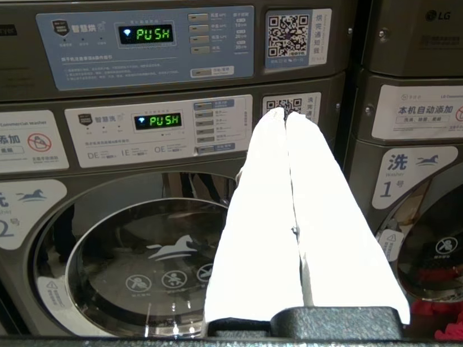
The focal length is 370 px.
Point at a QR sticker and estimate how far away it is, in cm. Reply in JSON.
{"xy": [287, 25], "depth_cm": 53.9}
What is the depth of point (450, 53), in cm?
58.4
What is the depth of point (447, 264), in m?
0.91
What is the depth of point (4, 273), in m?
0.70
